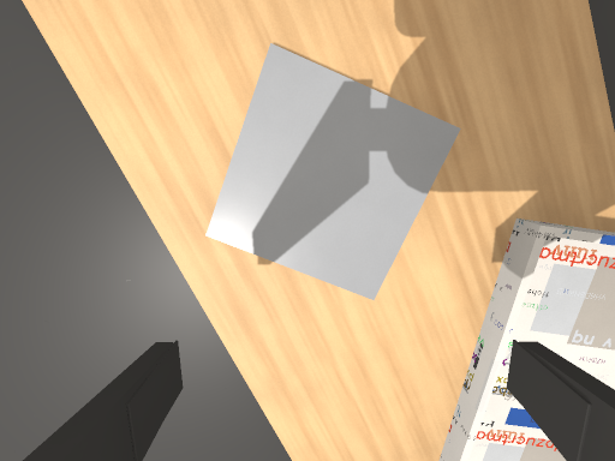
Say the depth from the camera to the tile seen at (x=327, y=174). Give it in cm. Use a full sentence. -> Looking through the camera, the tile seen at (x=327, y=174) is about 14.1cm away.
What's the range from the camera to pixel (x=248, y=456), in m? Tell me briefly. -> Pixel (x=248, y=456) has a depth from the camera of 0.189m.
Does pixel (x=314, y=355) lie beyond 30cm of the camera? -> Nope.
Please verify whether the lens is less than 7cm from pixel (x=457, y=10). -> Nope.
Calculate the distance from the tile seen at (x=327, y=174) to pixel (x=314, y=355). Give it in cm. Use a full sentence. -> A string stretched from the tile seen at (x=327, y=174) to pixel (x=314, y=355) would measure 10.0cm.
